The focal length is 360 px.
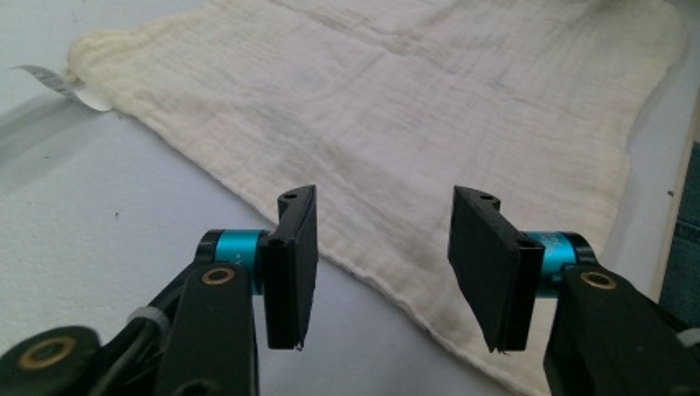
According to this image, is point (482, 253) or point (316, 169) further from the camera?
point (316, 169)

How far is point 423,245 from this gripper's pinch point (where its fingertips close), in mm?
41

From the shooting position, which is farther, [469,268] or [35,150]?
[35,150]

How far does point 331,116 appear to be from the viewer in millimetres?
194

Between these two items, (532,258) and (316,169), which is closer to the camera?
(532,258)

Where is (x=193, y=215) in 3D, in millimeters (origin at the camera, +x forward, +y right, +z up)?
(155, -67, -8)

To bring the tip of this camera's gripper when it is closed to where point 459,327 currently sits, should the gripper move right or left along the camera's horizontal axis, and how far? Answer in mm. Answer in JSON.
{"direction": "right", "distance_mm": 29}

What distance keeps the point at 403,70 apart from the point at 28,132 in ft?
0.687

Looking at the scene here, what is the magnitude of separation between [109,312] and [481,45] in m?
0.251

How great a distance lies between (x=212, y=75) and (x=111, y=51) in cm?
7.5

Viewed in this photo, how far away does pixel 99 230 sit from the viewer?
15.1cm

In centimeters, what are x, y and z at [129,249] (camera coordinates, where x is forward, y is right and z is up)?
(14.5, -8.9, -2.2)

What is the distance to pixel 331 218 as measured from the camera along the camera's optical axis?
15.4 centimetres

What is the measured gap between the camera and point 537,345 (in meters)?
0.120

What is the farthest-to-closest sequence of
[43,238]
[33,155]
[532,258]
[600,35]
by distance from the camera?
[600,35], [33,155], [43,238], [532,258]

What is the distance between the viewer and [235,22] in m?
0.254

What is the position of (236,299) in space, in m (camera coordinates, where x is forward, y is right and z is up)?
(0.062, -0.020, -0.018)

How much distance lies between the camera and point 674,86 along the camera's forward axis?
0.212 metres

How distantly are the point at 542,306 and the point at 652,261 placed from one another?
6.6 centimetres

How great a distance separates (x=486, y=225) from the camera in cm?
7.9

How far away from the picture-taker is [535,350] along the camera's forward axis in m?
0.119

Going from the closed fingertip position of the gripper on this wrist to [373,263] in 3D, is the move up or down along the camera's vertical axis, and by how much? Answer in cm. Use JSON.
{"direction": "down", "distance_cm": 1.9}

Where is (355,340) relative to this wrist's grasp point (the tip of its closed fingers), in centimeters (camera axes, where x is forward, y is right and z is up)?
(1.1, -0.8, -4.3)

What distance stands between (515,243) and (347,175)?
0.347ft

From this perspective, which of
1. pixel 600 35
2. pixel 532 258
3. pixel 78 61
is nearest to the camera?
pixel 532 258

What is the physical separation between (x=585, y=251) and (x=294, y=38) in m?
0.221

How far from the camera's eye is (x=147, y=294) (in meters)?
0.134
